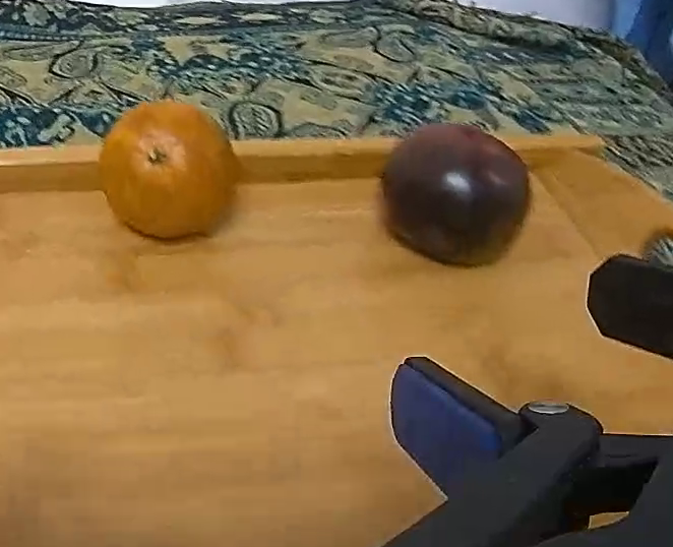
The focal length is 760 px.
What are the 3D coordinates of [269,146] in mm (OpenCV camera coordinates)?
(-30, -57, 339)

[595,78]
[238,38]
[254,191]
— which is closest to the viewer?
[254,191]

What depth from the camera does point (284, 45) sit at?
508 millimetres

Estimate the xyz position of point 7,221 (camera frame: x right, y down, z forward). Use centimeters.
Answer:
(-13.6, -2.0, 29.4)

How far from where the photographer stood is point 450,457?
12.4 cm

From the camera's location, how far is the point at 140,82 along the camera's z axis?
428 mm

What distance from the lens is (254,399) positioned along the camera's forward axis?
25.3 cm

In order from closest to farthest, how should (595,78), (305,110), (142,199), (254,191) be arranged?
(142,199) → (254,191) → (305,110) → (595,78)

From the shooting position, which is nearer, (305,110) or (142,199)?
(142,199)

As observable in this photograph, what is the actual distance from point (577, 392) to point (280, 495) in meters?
0.12

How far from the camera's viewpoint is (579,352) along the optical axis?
0.30 meters

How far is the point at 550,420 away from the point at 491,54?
0.50 metres

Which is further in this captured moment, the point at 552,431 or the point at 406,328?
the point at 406,328

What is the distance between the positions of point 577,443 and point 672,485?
0.02m

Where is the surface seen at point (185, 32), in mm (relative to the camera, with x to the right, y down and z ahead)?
(-104, -171, 511)

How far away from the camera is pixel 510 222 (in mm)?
311

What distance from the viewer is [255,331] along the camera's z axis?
0.28 meters

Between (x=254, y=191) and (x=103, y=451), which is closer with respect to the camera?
(x=103, y=451)

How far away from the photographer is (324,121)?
0.42 meters

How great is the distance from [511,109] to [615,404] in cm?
24.9

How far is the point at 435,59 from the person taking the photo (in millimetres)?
524

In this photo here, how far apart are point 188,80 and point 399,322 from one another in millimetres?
229
